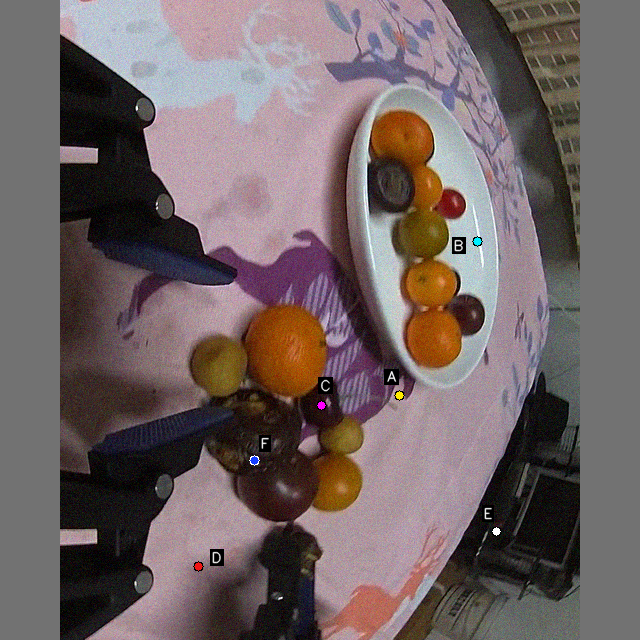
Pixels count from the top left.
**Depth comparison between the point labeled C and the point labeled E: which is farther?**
the point labeled E

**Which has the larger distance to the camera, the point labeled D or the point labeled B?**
the point labeled B

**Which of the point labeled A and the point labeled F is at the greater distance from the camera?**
the point labeled A

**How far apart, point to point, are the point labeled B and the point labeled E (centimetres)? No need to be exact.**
99 cm

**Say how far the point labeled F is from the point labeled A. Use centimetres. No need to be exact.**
16 cm

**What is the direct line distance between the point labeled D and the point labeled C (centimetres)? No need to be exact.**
12 cm

